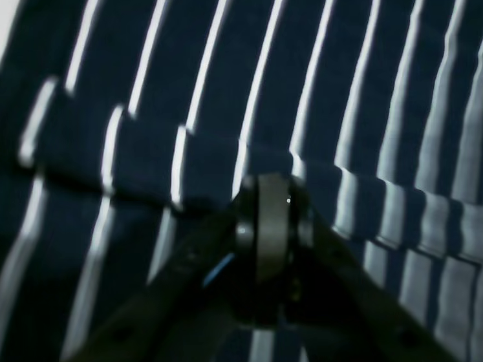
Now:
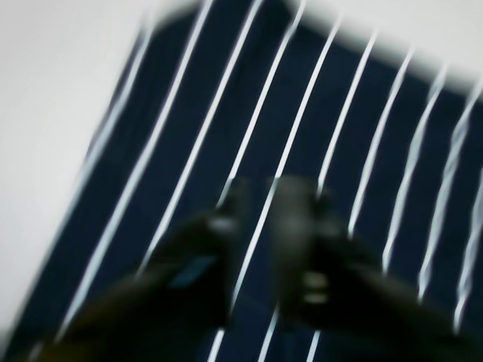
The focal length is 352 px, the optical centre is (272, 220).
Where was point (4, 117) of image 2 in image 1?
out of view
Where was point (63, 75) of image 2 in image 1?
out of view
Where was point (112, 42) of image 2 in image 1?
out of view
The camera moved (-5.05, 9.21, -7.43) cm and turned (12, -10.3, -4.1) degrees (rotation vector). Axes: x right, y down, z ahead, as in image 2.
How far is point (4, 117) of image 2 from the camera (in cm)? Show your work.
In image 1: out of view, so can't triangulate
Depth by eye ≈ 21.3 cm
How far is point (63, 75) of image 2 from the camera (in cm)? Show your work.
In image 1: out of view, so can't triangulate
Depth by eye ≈ 22.5 cm
